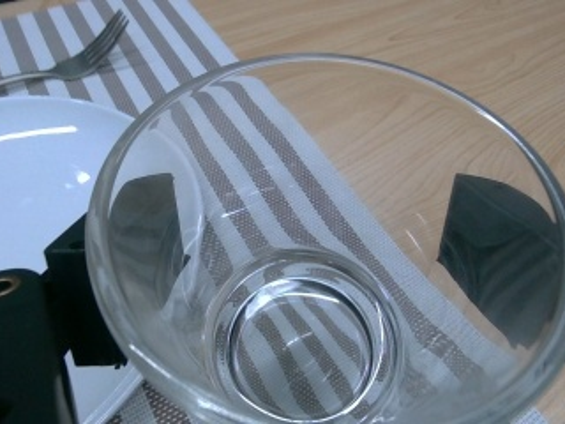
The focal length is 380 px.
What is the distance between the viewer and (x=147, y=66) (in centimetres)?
27.5

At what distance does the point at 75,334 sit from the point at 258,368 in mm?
101

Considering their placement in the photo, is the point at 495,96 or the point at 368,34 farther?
the point at 368,34

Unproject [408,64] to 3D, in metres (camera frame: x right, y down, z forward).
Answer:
(0.098, -0.115, 0.295)

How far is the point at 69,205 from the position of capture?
203mm

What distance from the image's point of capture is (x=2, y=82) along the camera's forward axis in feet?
0.82

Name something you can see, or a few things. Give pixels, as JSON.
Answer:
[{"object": "clear drinking glass", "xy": [331, 246]}]

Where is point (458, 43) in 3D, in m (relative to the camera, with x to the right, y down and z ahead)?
(0.147, -0.141, 0.315)

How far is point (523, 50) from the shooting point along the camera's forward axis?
31.6cm

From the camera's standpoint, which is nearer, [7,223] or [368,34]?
[7,223]

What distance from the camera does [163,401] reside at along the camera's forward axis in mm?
157

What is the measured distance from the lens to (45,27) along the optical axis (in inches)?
11.61

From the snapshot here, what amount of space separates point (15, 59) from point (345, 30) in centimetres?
25.0

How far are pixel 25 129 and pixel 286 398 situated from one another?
20.6cm

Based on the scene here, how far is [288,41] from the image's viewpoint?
0.989 ft

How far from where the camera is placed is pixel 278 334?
0.17 metres

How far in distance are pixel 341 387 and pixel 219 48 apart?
248 mm
